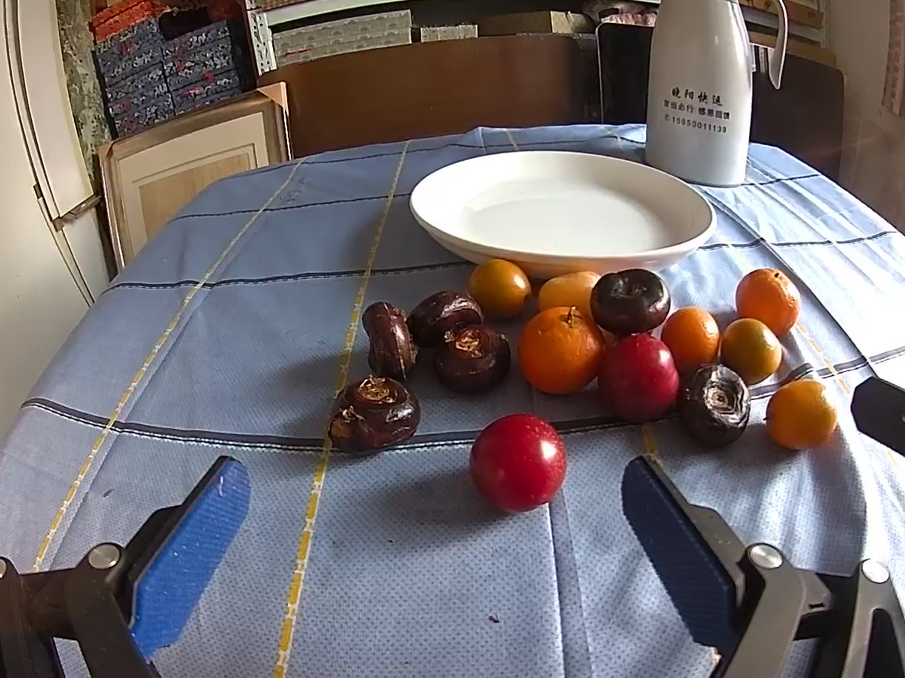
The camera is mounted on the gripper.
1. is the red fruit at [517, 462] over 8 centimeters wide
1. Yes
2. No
2
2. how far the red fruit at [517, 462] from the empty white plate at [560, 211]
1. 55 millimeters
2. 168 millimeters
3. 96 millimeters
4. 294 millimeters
4
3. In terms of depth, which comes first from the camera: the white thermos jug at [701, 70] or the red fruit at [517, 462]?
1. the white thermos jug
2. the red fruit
2
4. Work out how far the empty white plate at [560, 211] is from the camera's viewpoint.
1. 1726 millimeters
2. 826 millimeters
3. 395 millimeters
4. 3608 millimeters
3
